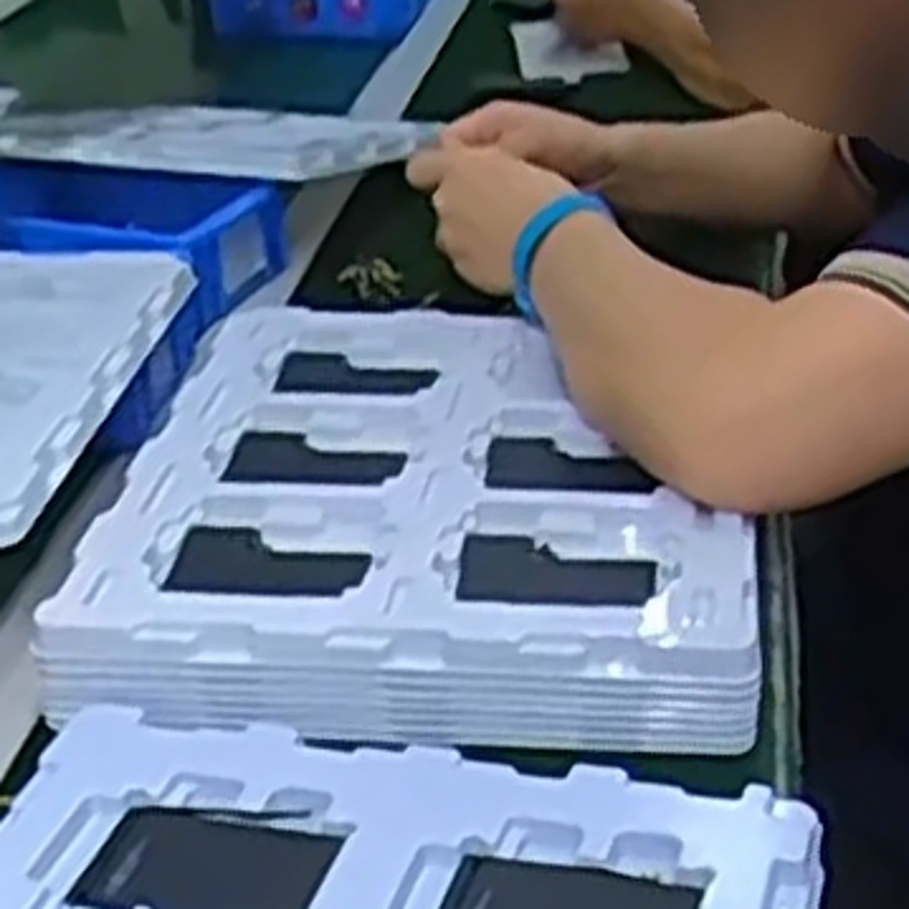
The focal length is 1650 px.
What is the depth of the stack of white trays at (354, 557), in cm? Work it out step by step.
Opposite edges: (35, 612), (761, 645)
True span ≈ 32.9 cm
Span in the image = √((761 - 35)² + (645 - 612)²) = 727 px
Depth = focal length · true span / span in the image = 1650 · 32.9 / 727 = 74.7 cm
